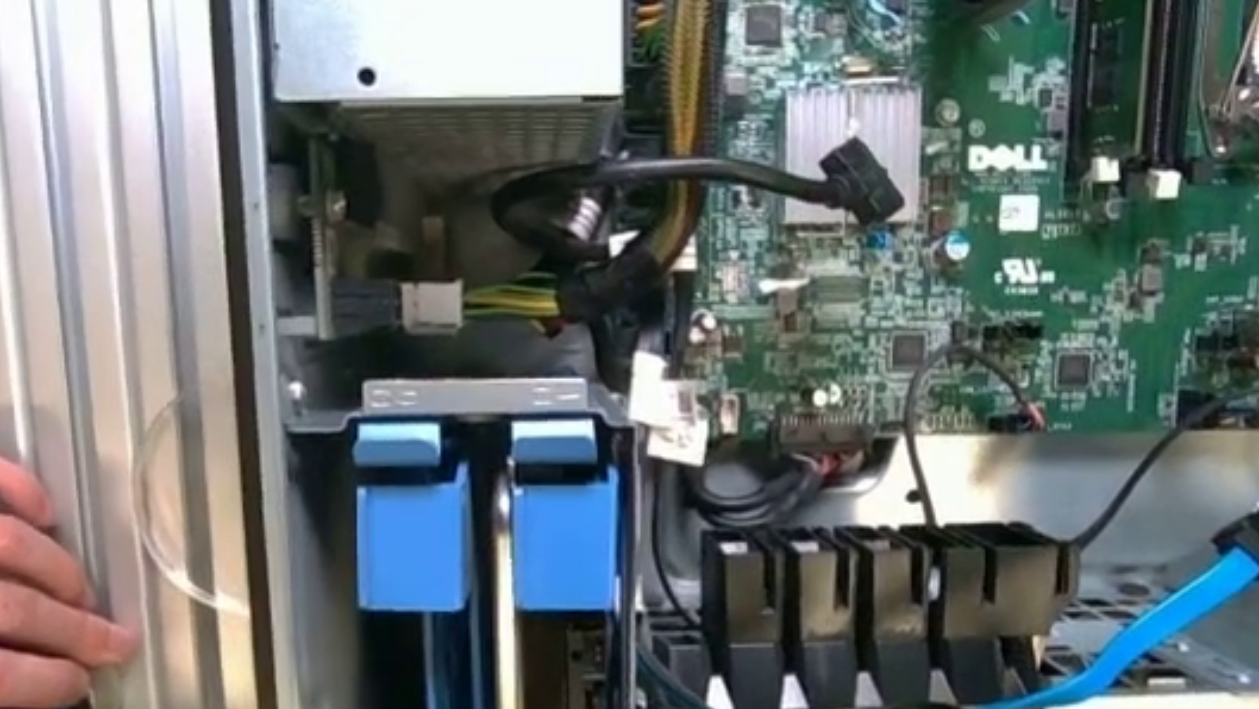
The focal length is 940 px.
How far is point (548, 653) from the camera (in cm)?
20.1
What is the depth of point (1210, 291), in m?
0.322
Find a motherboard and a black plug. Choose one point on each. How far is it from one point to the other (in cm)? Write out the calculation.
Motherboard: at (1079, 236), depth ≈ 31.8 cm
Black plug: at (867, 193), depth ≈ 25.3 cm
Gap across the image ≈ 9.6 cm
Depth gap = 31.8 - 25.3 = 6.5 cm
Straight-line distance = sqrt(gap across the image^2 + depth gap^2) = sqrt(9.6^2 + 6.5^2) = 11.6 cm
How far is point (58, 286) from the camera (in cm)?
34.1
